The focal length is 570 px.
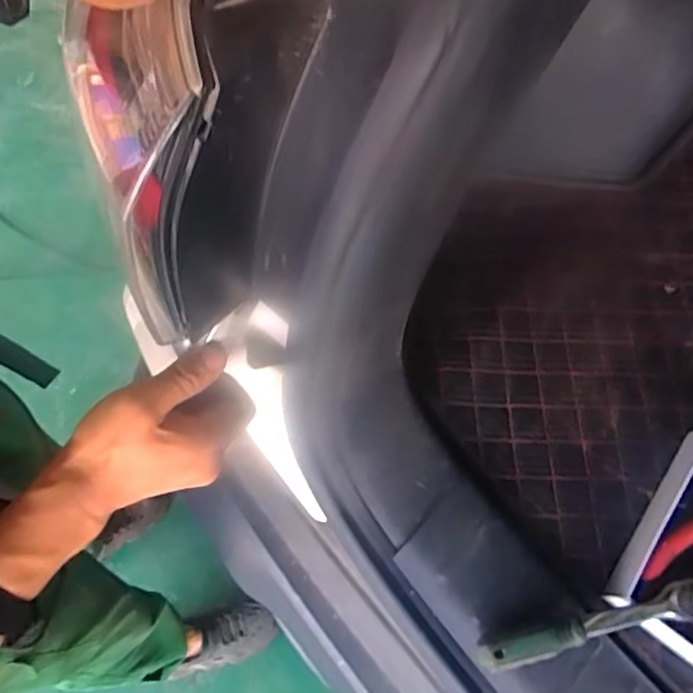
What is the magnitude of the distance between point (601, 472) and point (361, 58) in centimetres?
47.1

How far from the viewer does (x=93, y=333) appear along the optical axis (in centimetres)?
139.6

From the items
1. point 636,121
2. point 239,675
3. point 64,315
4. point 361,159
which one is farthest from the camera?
point 64,315

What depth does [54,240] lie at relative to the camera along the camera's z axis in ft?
4.78

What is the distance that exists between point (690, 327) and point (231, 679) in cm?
105.1

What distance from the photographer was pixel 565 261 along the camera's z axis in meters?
0.63

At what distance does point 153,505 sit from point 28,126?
1162 mm

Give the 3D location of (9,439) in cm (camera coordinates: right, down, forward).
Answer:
(-33.3, 9.2, 55.8)

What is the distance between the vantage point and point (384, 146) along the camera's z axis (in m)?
0.26

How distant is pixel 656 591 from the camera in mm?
481

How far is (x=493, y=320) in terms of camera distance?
1.989 ft

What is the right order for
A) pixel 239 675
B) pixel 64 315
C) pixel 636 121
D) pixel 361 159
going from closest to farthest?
pixel 361 159, pixel 636 121, pixel 239 675, pixel 64 315

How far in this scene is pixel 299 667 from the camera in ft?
3.77

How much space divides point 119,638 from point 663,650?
2.069 feet

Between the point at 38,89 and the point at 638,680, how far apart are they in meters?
1.86

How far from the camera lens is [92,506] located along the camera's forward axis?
0.34m

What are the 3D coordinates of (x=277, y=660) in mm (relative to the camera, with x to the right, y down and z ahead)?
(-142, 642, 1163)

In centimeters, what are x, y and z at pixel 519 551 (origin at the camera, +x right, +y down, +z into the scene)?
(15.0, 17.9, 50.1)

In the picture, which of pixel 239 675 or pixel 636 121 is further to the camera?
pixel 239 675

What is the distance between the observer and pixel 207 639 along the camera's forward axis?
108.2 cm

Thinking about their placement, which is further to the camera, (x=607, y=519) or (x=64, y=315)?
(x=64, y=315)

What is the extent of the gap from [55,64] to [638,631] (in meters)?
1.82

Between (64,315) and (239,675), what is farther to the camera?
(64,315)
